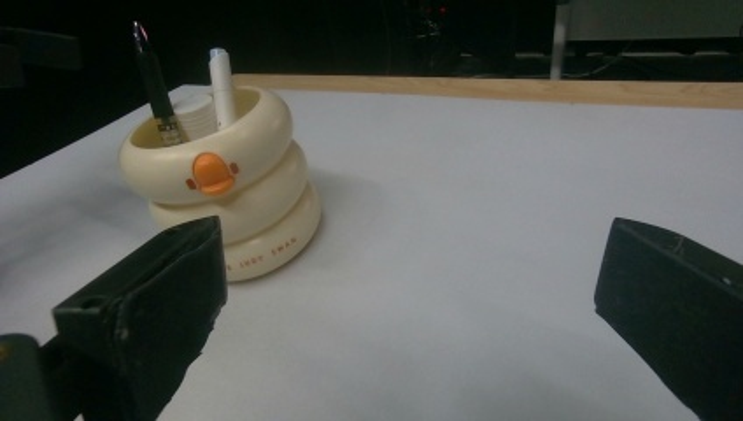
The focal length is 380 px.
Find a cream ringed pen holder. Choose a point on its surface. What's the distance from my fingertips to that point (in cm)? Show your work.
Where the fingertips would meet: pixel (401, 232), depth ≈ 11.2 cm
Cream ringed pen holder: pixel (230, 176), depth ≈ 19.6 cm
Ahead = object depth - fingertip depth = 19.6 - 11.2 = 8.4 cm
Right of the fingertips ≈ -8.1 cm
Down from the fingertips ≈ -2.4 cm
Total distance = √(ahead² + right² + down²) = √(8.4² + (-8.1)² + (-2.4)²) = 11.9 cm
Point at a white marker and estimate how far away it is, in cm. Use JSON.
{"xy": [219, 71], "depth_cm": 22.3}
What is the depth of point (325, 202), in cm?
30.0
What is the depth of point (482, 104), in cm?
37.9
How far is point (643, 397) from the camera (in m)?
0.154
